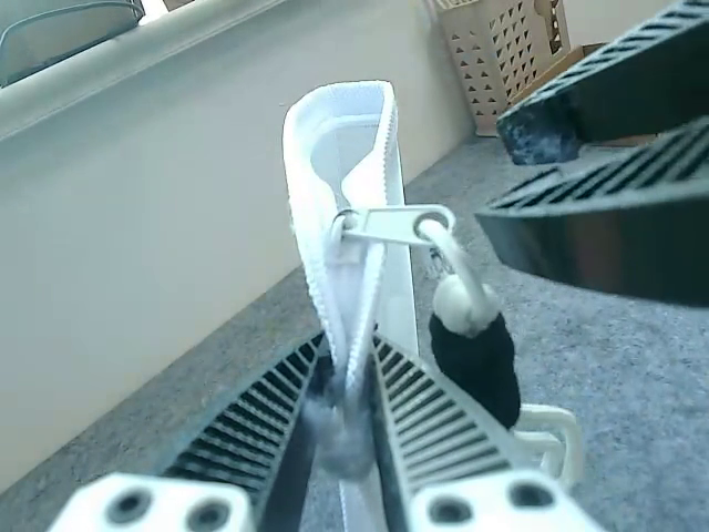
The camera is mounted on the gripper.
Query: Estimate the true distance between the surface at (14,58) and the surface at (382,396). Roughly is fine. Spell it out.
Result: nineteen inches
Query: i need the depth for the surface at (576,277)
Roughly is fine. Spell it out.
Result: three inches
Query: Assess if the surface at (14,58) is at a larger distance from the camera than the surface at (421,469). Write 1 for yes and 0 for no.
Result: 1
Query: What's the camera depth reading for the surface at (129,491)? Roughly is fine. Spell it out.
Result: three inches
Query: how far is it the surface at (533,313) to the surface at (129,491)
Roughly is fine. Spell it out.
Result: thirteen inches
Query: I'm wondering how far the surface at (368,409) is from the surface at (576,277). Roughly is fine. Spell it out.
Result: two inches
